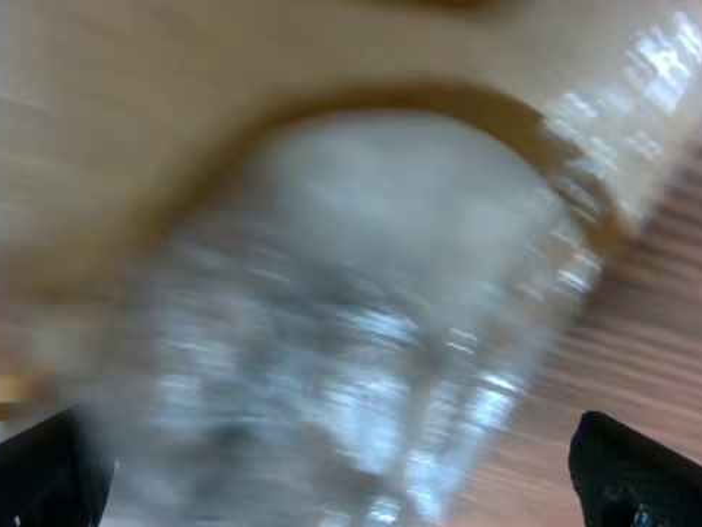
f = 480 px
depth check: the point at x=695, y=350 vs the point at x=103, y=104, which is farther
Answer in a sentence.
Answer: Looking at the point at x=695, y=350 and the point at x=103, y=104, the one further back is the point at x=695, y=350.
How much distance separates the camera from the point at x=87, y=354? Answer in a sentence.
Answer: The distance from the camera to the point at x=87, y=354 is 4.8 inches.
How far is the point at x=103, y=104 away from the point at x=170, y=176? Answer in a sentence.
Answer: In the real scene, the point at x=103, y=104 and the point at x=170, y=176 are separated by 0.7 inches, point to point.
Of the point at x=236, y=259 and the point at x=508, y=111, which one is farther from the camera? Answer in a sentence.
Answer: Between the point at x=508, y=111 and the point at x=236, y=259, the object deeper in the scene is the point at x=236, y=259.
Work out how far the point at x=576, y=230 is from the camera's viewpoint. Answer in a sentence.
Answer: From the lens, the point at x=576, y=230 is about 3.7 inches away.
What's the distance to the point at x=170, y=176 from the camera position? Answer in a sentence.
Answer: From where the picture was taken, the point at x=170, y=176 is about 3.7 inches away.
